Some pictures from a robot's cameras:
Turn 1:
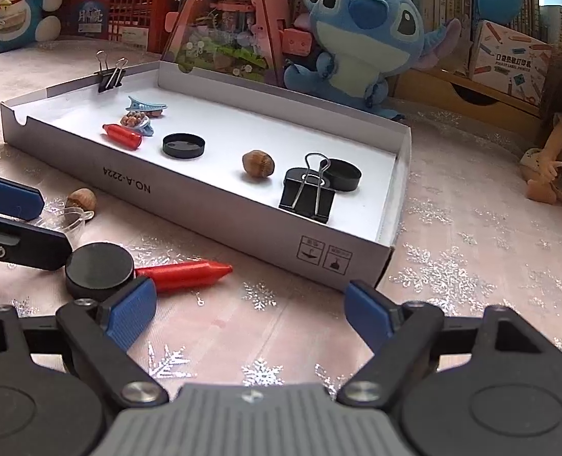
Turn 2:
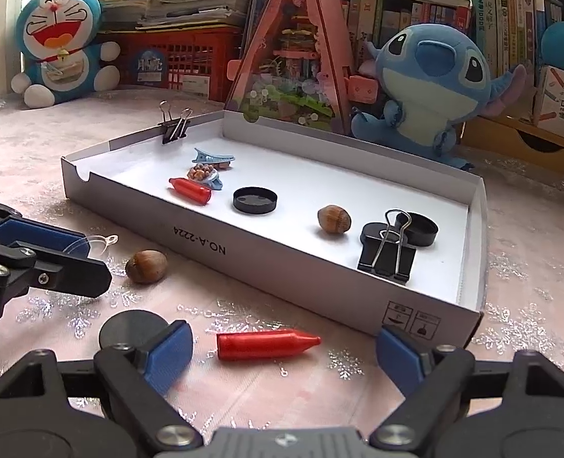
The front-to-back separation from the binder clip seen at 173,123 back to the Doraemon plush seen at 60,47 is 190 mm.
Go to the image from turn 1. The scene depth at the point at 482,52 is 450 mm.
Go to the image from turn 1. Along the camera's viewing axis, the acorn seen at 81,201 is 193 mm out.
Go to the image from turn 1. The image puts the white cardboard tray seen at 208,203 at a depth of 195 mm.
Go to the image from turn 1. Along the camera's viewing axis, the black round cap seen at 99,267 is 156 mm out.
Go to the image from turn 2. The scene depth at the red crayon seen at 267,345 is 157 mm.
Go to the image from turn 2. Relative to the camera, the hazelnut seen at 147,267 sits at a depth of 192 mm.
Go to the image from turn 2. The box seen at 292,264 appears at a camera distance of 183 mm.
